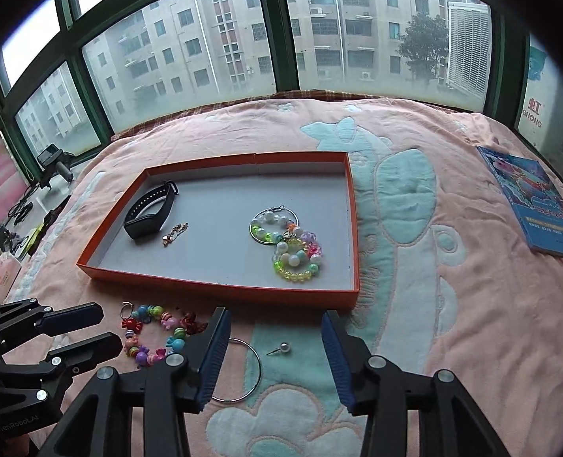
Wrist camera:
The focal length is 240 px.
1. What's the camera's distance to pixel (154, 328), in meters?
0.176
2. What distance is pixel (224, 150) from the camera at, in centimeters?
39.0
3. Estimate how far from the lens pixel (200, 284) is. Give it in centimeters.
17.1
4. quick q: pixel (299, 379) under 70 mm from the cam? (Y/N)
N
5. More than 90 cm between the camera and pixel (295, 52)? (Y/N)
N
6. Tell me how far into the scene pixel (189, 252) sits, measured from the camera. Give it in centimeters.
23.4
